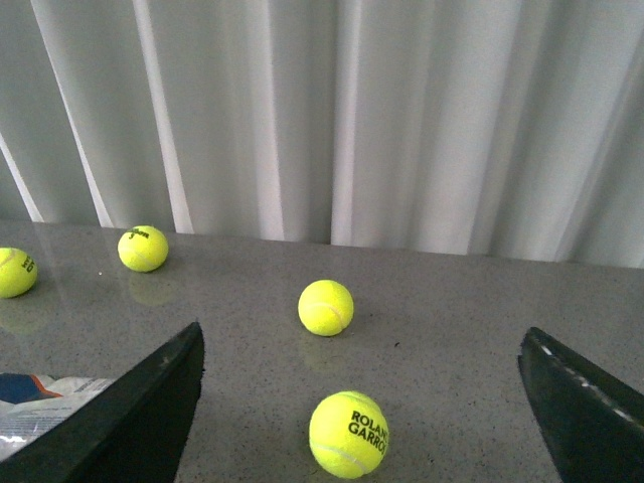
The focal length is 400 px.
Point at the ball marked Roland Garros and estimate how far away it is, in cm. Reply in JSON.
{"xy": [349, 434], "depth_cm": 30.6}
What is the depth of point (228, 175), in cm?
68.3
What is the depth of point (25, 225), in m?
0.720
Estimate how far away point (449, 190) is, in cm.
62.8
